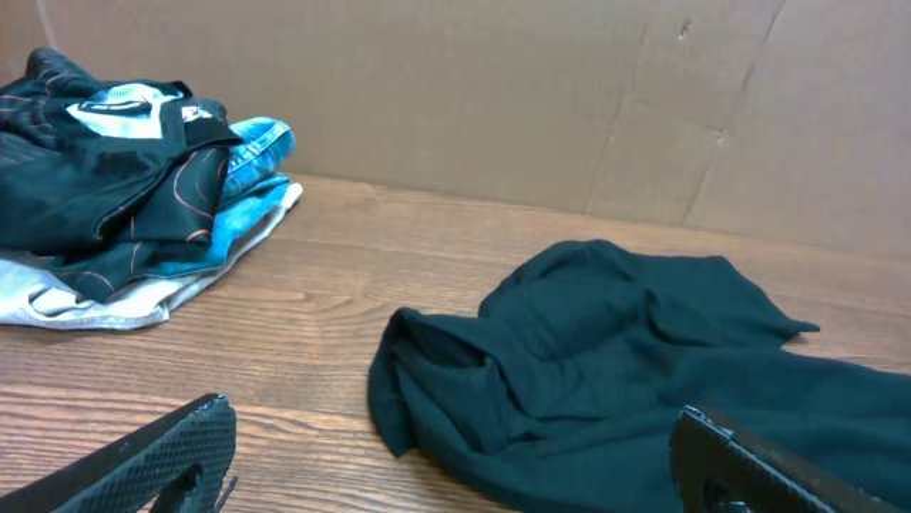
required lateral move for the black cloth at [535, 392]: Right.
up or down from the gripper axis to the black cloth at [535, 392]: Down.
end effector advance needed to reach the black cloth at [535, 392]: 7.1 inches.
